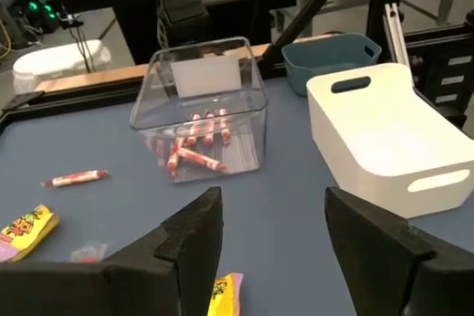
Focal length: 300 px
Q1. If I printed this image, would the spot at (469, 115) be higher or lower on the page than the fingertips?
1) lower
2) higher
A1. 2) higher

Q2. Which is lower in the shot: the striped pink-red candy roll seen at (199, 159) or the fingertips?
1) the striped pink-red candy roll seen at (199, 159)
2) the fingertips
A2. 2) the fingertips

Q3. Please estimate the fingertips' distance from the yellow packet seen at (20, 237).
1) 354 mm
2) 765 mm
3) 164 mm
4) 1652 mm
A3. 1) 354 mm

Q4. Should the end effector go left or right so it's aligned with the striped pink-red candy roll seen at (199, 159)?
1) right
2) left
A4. 2) left

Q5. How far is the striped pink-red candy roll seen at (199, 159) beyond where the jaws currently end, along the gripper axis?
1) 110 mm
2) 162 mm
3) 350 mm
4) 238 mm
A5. 4) 238 mm

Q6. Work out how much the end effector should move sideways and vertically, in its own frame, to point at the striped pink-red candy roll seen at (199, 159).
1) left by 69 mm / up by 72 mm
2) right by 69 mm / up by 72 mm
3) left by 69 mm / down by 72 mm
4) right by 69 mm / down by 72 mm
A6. 3) left by 69 mm / down by 72 mm

